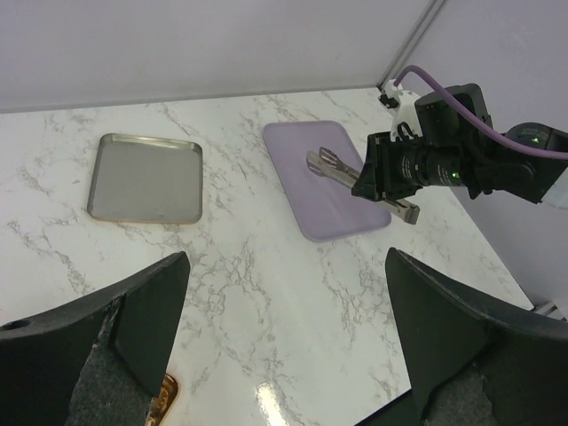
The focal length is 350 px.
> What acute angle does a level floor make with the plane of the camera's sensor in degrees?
36 degrees.
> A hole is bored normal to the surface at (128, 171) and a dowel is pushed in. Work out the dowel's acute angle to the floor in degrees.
89 degrees.
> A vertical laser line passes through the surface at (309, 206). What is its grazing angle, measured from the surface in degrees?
90 degrees.
